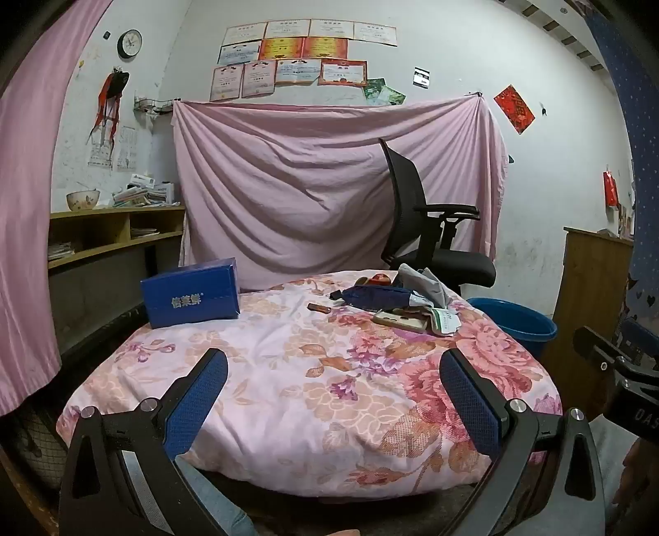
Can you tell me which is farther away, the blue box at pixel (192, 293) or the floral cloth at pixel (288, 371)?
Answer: the blue box
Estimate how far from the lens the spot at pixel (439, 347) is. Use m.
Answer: roughly 0.28 m
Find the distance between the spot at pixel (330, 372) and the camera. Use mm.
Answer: roughly 249 mm
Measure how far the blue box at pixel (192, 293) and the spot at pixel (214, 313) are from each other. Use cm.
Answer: roughly 4 cm
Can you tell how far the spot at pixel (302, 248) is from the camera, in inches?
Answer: roughly 50 in
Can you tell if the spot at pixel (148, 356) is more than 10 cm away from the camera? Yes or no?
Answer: yes
